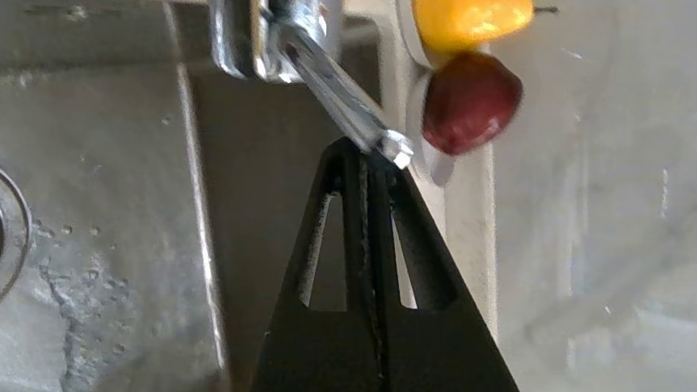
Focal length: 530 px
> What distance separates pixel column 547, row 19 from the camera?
From the viewpoint of this photo, pixel column 547, row 19 is 19.0 inches away.
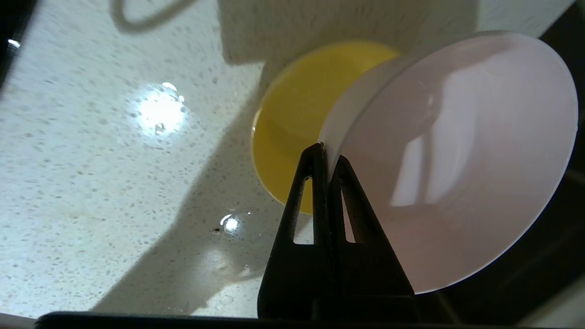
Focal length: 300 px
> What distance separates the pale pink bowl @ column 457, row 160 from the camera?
From the viewpoint of this photo, the pale pink bowl @ column 457, row 160 is 6.8 inches away.
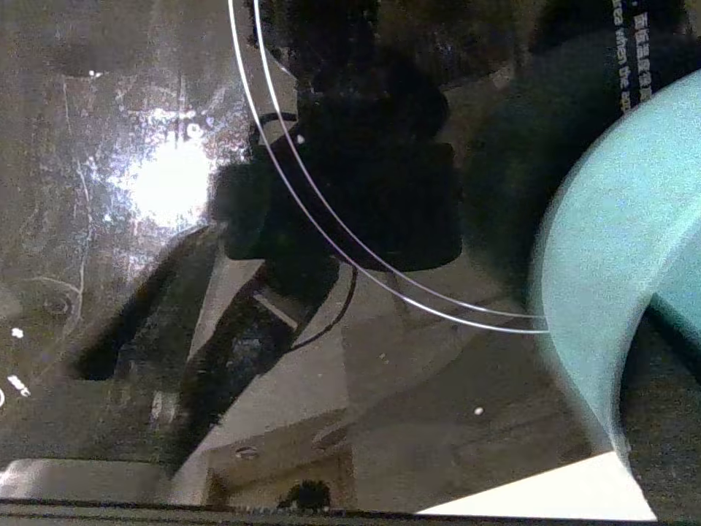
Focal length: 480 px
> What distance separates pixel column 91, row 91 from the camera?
From the viewpoint of this photo, pixel column 91, row 91 is 4.5 inches away.
